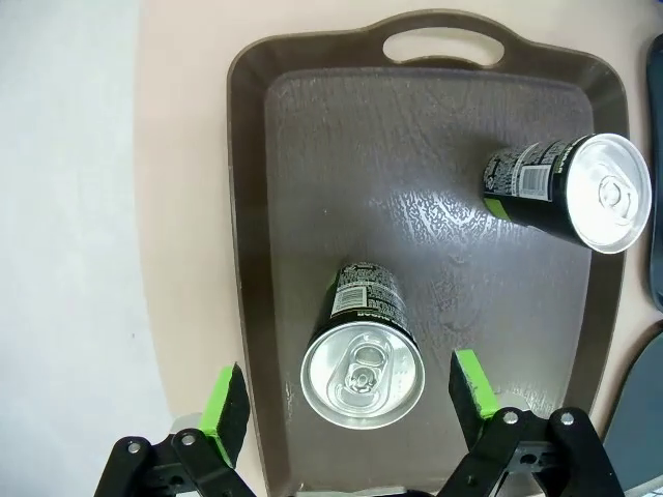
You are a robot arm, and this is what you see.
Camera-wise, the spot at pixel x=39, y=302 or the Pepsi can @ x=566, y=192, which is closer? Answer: The Pepsi can @ x=566, y=192 is closer to the camera.
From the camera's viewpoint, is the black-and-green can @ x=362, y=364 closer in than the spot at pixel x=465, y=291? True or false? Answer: True
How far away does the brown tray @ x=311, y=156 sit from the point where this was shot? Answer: 248 mm.
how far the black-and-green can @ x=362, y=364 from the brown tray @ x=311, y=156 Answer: My estimate is 151 mm.
